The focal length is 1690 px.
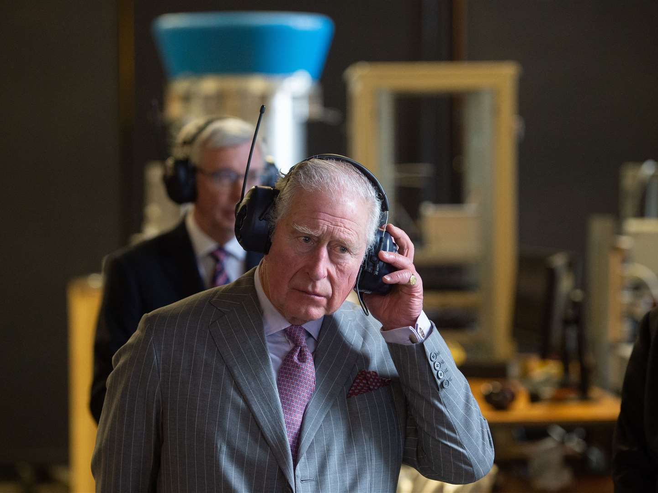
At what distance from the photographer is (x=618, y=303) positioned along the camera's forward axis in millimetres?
8048

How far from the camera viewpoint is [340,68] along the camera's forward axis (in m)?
11.1

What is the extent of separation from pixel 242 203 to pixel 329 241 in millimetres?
273

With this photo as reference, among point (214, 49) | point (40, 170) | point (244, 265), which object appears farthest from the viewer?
point (40, 170)

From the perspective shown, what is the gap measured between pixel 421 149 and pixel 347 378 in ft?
26.7

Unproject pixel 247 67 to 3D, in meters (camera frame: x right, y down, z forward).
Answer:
(-0.39, -0.87, 8.17)

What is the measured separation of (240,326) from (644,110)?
28.2 feet

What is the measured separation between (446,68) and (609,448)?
7.50 ft

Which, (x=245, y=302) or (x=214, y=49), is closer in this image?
(x=245, y=302)

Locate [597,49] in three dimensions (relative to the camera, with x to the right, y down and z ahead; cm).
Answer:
(177, -130, 1113)

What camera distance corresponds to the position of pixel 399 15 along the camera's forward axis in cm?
1116

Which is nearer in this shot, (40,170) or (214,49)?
(214,49)

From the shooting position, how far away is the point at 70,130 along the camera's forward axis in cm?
1094

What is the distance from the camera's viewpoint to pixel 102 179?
36.1 feet

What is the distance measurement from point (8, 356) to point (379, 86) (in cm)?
331

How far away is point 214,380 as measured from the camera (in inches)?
112

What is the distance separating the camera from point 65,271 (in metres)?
10.9

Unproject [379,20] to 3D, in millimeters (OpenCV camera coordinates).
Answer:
(331, -1493, 11149)

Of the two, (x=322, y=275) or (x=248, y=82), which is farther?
(x=248, y=82)

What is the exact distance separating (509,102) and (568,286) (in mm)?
1480

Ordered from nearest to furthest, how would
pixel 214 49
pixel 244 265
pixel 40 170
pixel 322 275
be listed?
pixel 322 275 < pixel 244 265 < pixel 214 49 < pixel 40 170

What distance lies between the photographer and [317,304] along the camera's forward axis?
284 centimetres

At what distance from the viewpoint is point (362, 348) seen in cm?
308
